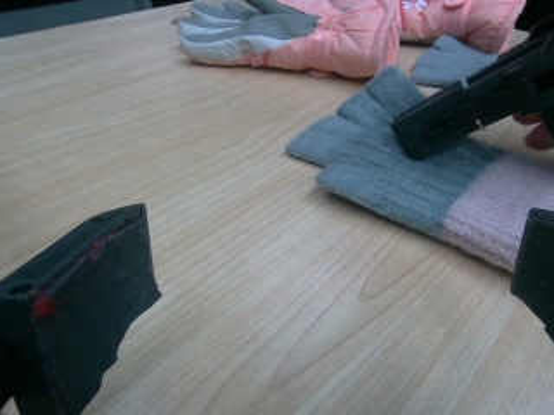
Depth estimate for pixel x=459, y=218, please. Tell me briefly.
Depth: 6.3 inches.
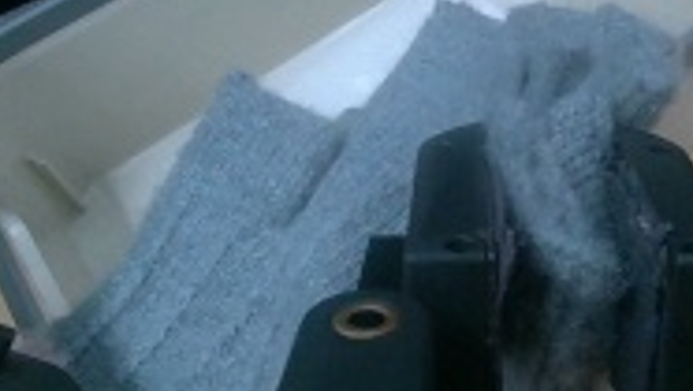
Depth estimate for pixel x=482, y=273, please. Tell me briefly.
Depth: 2.8 inches.
